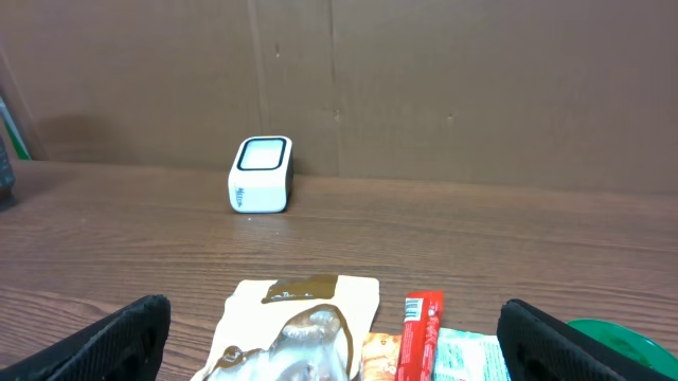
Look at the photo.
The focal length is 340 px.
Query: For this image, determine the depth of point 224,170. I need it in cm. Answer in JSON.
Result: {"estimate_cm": 71.3}
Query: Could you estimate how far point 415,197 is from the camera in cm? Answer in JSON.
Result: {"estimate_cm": 56.0}
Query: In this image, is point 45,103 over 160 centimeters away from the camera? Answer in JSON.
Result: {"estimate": false}
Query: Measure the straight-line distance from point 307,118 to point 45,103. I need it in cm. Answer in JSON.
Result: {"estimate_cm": 65.1}
